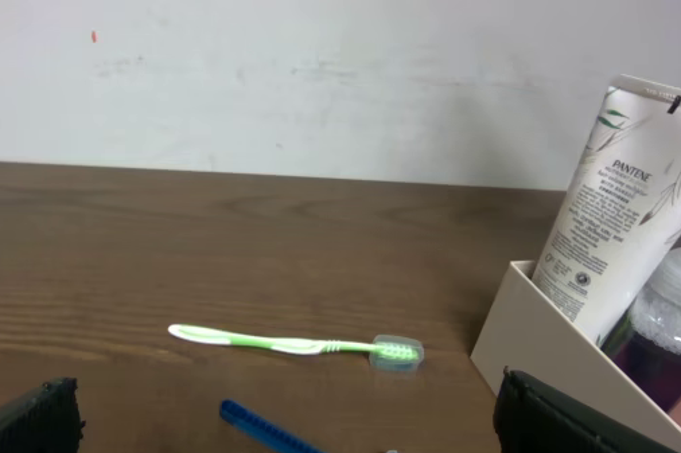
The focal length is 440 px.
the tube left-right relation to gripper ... Right.
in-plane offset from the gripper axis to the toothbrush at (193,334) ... 0.067 metres left / 0.142 metres down.
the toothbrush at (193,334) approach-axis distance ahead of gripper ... 0.204 metres.
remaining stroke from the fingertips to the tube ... 0.132 metres.
